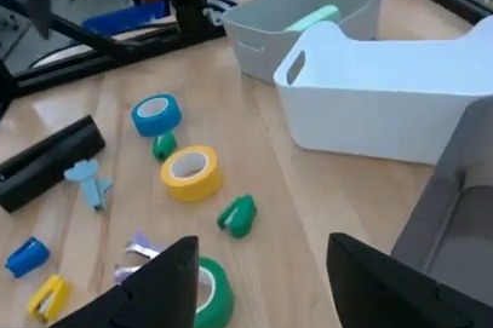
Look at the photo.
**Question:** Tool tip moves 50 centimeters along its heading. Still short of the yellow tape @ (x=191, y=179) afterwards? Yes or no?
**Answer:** no

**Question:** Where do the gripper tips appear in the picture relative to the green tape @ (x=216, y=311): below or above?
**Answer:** above

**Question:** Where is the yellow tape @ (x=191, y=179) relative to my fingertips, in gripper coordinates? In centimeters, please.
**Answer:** left by 4.4 centimeters / down by 7.8 centimeters / forward by 27.0 centimeters

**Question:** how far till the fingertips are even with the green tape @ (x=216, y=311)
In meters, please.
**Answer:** 0.135 meters

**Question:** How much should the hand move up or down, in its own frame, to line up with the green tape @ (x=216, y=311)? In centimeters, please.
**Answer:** down by 12.9 centimeters

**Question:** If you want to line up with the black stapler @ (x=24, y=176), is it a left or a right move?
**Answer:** left

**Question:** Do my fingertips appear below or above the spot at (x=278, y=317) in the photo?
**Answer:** above

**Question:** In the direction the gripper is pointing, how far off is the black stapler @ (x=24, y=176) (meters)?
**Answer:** 0.336 meters

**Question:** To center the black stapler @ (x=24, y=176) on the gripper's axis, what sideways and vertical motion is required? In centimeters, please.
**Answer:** left by 24.6 centimeters / down by 9.8 centimeters

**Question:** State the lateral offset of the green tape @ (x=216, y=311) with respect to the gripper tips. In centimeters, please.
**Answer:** left by 1.7 centimeters

